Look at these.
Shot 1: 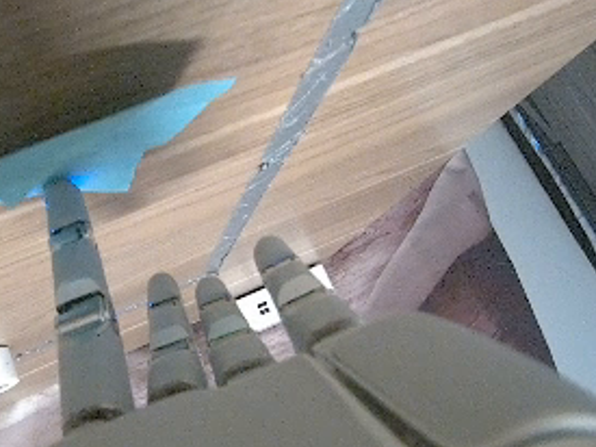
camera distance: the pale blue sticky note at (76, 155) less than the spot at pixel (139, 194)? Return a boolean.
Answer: True
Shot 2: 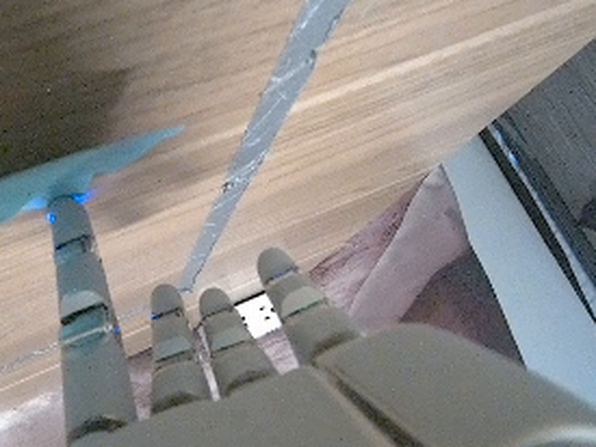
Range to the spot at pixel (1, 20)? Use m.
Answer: 0.089 metres
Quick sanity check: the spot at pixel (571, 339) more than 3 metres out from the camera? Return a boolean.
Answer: False
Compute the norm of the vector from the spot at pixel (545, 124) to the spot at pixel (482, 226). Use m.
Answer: 0.298 metres
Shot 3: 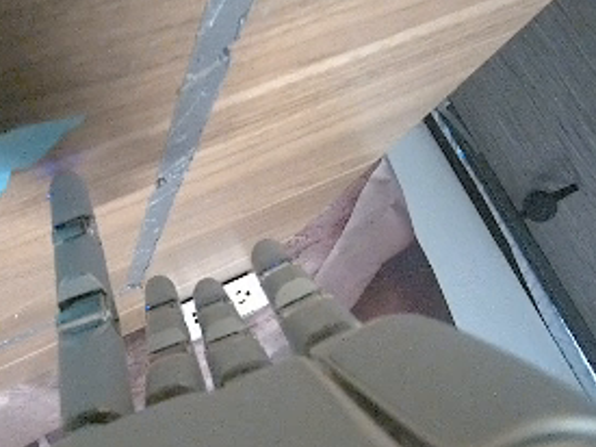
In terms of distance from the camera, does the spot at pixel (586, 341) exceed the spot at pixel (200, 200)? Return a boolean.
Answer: True
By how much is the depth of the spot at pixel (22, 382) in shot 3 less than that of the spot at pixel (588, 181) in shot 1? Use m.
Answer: 1.207 metres
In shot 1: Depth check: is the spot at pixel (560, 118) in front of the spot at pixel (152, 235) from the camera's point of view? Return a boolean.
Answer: False
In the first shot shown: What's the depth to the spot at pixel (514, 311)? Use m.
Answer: 0.738 metres
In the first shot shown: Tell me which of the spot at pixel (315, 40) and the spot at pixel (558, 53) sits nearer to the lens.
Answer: The spot at pixel (315, 40)
